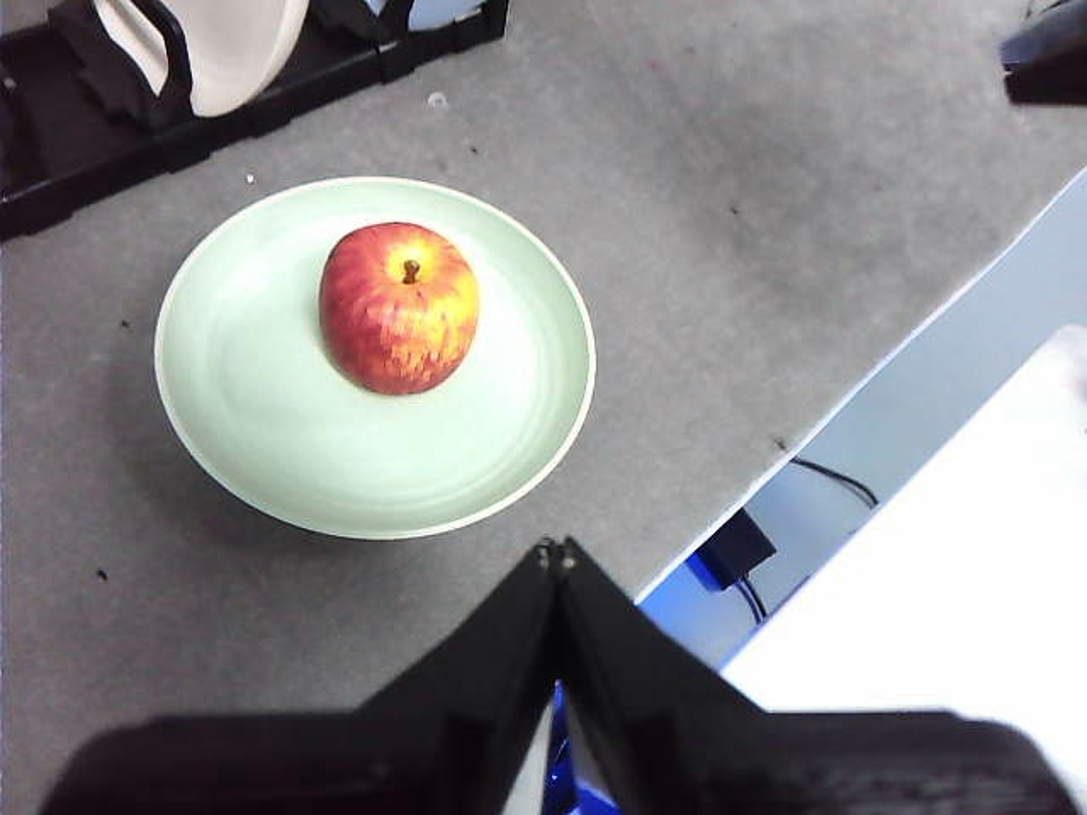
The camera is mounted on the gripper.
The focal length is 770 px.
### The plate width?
Approximately 0.199 meters

